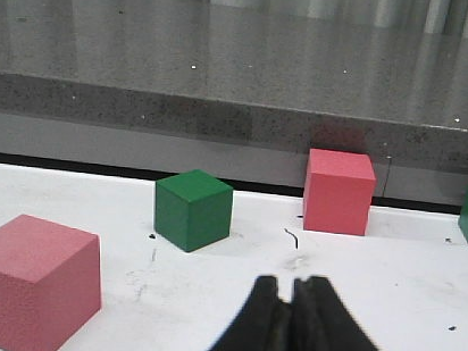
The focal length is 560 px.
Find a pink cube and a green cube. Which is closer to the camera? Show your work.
Pink cube: at (25, 284), depth ≈ 31.5 cm
Green cube: at (193, 209), depth ≈ 45.2 cm
Depths: 31.5 < 45.2
Answer: pink cube
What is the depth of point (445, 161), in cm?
57.1
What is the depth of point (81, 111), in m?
0.55
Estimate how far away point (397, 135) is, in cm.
55.9
